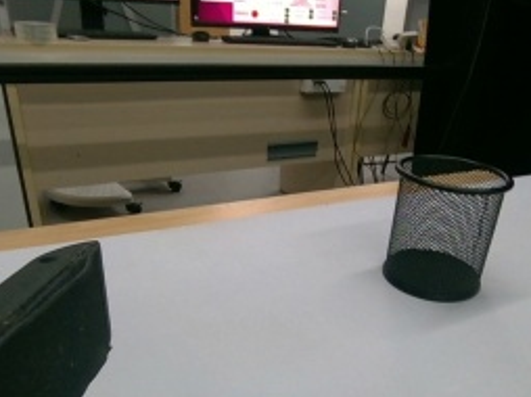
Tell me how wide the cup at x=454, y=189 is. Round it.
3 inches
If you measured the cup at x=454, y=189 with a tape, what would you get along its longest side? Round it.
5 inches
